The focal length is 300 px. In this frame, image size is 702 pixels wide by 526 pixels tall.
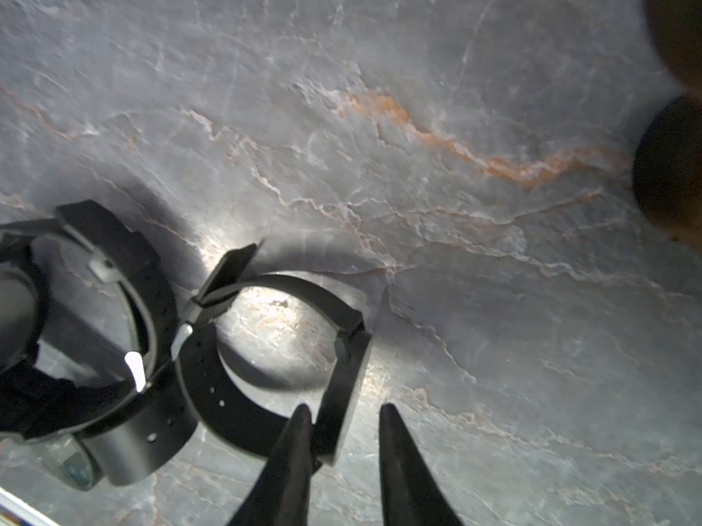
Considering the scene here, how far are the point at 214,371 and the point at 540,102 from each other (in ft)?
0.490

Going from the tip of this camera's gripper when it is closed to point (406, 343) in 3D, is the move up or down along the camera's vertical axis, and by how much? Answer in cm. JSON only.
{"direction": "up", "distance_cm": 1.8}

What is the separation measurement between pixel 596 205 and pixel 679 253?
0.036 metres

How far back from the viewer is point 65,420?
106 mm

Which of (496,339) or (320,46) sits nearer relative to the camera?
(320,46)

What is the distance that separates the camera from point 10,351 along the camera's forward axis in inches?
4.09

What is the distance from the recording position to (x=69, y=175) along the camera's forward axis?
10.9 centimetres

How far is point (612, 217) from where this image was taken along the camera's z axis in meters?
0.109

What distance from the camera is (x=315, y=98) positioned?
0.102 m

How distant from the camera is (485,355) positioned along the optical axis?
0.400ft

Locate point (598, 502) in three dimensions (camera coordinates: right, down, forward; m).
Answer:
(0.109, 0.099, 0.137)

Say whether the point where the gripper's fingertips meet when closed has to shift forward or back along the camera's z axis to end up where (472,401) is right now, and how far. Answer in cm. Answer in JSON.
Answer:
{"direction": "forward", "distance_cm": 3.0}

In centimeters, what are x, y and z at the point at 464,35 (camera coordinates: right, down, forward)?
(3.7, -7.0, 9.7)

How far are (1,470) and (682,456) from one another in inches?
12.25

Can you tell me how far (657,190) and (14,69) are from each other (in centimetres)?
22.8

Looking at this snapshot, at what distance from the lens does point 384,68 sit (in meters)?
0.099

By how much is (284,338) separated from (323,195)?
5.7cm

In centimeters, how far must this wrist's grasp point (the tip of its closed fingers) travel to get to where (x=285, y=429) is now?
2.1

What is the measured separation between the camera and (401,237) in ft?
0.367

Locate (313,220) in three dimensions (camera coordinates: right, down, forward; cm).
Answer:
(-1.4, -1.5, 11.1)

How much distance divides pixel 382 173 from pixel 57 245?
133mm

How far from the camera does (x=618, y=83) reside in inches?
3.90

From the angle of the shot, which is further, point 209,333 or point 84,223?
point 209,333

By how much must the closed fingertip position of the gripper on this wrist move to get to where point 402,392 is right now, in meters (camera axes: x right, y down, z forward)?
(0.024, 0.002, 0.030)

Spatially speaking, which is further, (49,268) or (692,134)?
(49,268)
